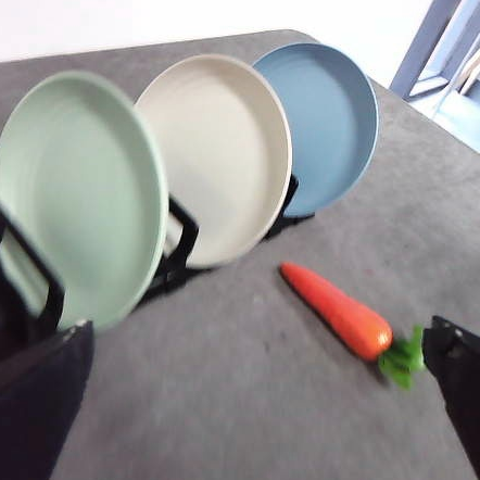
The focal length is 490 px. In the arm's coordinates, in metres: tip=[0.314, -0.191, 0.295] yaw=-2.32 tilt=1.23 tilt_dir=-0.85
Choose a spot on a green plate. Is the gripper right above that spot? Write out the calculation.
Green plate: pixel (79, 191)
Spot straight below the gripper: below the image
Gap right in the image ≈ -0.112 m
Gap up in the image ≈ 0.258 m
Image right, in the arm's axes = (cos(yaw), sin(yaw)) = (cos(-2.32), sin(-2.32)) = (-0.681, -0.732)
Image up, in the arm's axes = (-sin(yaw), cos(yaw)) = (0.732, -0.681)
Move = gap right * image right + gap up * image up = -0.112 * (-0.681, -0.732) + 0.258 * (0.732, -0.681) = (0.265, -0.094) m
Goal = tip + move = (0.314, -0.191) + (0.265, -0.094) = (0.579, -0.285) m
Length of the move = sqrt(0.265^2 + (-0.094)^2) = 0.281 m
Lined up (within 0.02 m)? 0.281 >= 0.02, so no
